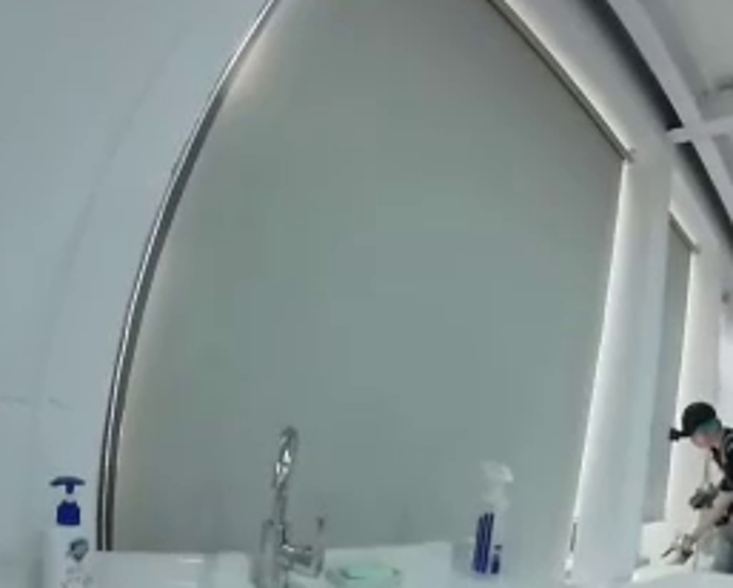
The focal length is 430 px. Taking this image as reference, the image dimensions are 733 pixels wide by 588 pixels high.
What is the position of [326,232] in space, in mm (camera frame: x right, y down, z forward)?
(-91, -138, 1061)

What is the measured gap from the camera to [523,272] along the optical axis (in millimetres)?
1403

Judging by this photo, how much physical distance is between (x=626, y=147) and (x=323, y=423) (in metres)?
1.862

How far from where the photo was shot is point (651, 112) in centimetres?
173.9

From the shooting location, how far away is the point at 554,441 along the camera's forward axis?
4.610 ft

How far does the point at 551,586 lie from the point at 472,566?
0.176m

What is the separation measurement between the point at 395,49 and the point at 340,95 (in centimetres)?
24.1

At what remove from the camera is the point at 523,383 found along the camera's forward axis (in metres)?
1.349

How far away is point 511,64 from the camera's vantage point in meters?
1.476

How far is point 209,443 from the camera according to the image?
0.868 metres

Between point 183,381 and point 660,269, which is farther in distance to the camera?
point 660,269

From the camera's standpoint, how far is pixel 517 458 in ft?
4.223

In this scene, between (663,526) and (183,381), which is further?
(663,526)

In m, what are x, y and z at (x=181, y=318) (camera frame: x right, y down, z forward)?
(-0.352, 0.035, 0.883)

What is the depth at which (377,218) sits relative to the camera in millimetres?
1137

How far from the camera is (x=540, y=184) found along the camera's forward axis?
1500 mm

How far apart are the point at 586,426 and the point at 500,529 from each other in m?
0.974

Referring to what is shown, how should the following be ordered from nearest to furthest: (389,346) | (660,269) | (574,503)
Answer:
1. (389,346)
2. (574,503)
3. (660,269)

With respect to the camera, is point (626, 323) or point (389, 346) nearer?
point (389, 346)

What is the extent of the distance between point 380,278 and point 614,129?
146.7cm

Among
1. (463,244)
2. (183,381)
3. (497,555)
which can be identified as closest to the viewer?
(497,555)

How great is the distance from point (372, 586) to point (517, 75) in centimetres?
161.1

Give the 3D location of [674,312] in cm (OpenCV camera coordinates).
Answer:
(171.7, 2.5, 206.3)
